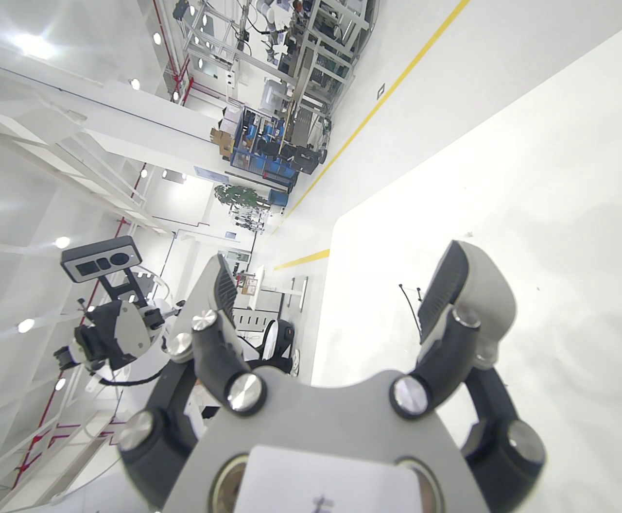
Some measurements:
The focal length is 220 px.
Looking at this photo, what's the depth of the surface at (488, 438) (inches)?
Somewhere near 2.5 in.

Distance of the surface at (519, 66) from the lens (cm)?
Maybe 99.5 cm.

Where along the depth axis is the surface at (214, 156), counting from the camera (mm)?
Approximately 5088 mm.

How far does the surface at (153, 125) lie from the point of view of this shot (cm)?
I'd estimate 459.4 cm.

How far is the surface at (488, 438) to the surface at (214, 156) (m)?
The distance is about 6.086 m.

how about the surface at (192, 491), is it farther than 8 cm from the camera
No.

